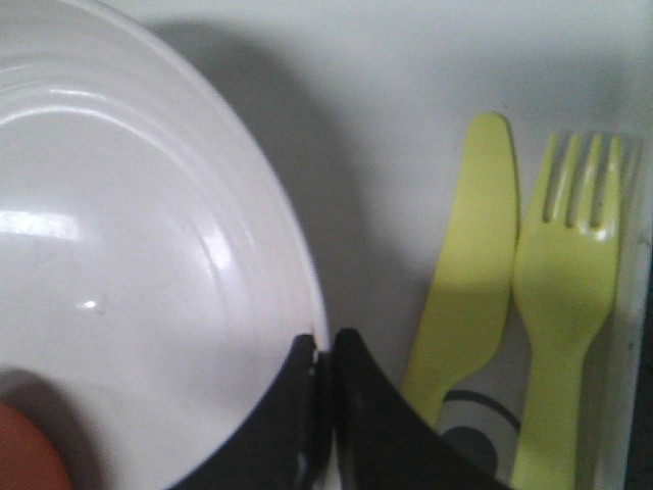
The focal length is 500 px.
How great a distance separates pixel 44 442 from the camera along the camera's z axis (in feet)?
0.542

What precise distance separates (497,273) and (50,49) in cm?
15.3

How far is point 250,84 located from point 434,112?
2.60 inches

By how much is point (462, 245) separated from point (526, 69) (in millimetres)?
57

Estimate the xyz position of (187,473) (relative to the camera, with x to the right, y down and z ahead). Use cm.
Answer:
(-4.2, 7.3, 15.5)

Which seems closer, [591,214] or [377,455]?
[377,455]

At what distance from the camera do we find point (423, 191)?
0.156 meters

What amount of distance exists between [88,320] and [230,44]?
0.109m

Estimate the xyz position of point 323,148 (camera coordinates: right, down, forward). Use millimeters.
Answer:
(0, -28, 168)

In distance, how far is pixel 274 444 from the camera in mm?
71

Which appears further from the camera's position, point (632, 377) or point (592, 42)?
point (592, 42)

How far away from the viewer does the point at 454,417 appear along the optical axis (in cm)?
14.3

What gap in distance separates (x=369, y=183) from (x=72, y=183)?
3.97 inches

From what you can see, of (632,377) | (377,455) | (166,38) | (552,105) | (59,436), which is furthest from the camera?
(166,38)

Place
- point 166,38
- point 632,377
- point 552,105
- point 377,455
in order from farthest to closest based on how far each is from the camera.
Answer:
1. point 166,38
2. point 552,105
3. point 632,377
4. point 377,455

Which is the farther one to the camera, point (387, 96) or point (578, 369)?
point (387, 96)

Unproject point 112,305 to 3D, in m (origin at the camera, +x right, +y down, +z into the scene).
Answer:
(-0.070, 0.024, 0.169)

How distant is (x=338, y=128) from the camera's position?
0.168 meters

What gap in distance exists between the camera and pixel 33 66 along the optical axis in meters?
0.165

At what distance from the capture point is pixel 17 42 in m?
0.158

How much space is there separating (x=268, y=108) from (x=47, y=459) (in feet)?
0.441

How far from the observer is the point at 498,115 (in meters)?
0.149

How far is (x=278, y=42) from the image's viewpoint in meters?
0.179
